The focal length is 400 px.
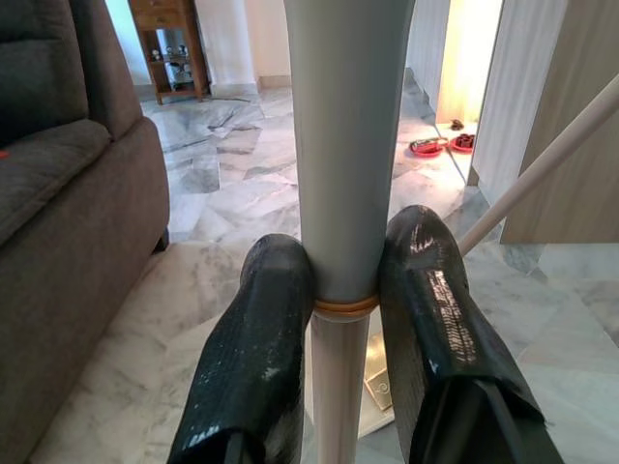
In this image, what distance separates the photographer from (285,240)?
0.321 ft

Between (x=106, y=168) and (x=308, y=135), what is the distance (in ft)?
3.415

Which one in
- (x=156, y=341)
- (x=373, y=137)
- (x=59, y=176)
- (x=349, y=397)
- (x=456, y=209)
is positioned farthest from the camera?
(x=456, y=209)

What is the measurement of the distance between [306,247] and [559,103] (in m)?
1.192

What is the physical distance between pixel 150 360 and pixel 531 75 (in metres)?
1.288

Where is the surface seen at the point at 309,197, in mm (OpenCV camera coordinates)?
(-1, -8, 93)

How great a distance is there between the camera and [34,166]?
0.823 meters

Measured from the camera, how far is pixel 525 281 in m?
1.155

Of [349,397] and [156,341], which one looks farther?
[156,341]

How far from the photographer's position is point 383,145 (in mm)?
80

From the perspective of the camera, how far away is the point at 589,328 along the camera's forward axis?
39.65 inches

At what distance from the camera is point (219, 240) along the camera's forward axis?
1.433 m

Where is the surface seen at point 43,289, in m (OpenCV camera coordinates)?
(-0.564, 0.126, 0.822)

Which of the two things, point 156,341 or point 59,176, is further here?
point 156,341

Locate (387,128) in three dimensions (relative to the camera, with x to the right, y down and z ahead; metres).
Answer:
(0.015, -0.020, 0.077)

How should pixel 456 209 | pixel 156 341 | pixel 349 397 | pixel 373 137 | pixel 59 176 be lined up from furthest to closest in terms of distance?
1. pixel 456 209
2. pixel 156 341
3. pixel 59 176
4. pixel 349 397
5. pixel 373 137

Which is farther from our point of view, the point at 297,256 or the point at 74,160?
the point at 74,160

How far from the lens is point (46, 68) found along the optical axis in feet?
2.892

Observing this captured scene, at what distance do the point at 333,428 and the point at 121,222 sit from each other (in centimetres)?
102.4

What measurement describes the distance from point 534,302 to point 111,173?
3.876 feet

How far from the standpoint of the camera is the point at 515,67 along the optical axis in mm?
1186

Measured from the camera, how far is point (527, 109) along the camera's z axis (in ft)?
3.631

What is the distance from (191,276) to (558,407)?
3.450 ft
